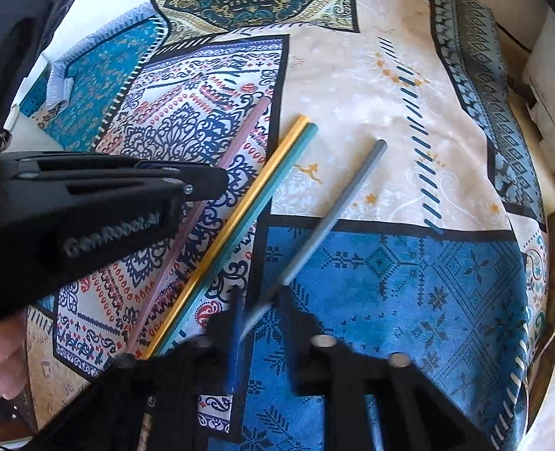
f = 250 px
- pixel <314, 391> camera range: 7 cm
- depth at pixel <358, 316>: 12 cm
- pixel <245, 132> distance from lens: 16 cm
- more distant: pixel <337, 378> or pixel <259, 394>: pixel <259, 394>
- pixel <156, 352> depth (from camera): 12 cm
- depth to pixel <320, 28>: 19 cm
